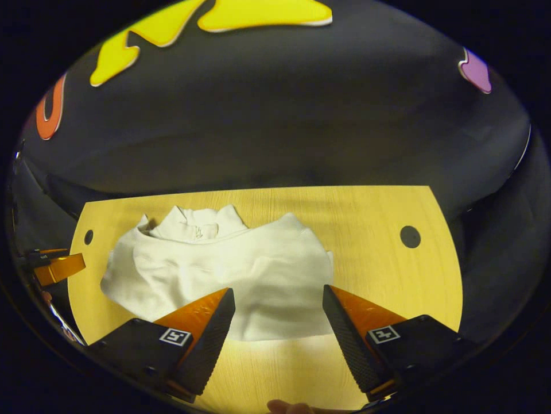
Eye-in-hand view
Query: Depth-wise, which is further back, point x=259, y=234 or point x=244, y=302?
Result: Point x=259, y=234
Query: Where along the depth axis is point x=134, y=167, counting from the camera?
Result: 35 centimetres
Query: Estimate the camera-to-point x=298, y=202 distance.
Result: 38 centimetres
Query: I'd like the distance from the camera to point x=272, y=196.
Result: 40 centimetres
